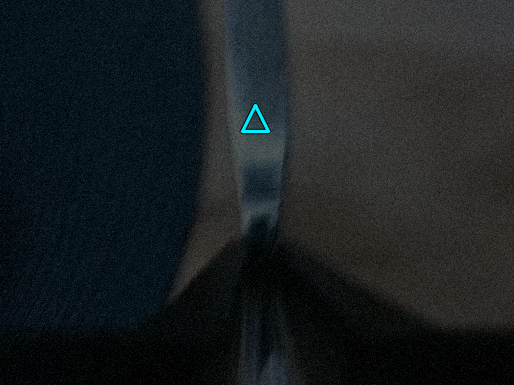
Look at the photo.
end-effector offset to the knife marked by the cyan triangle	left: 0.1 centimeters; up: 4.0 centimeters; forward: 1.7 centimeters
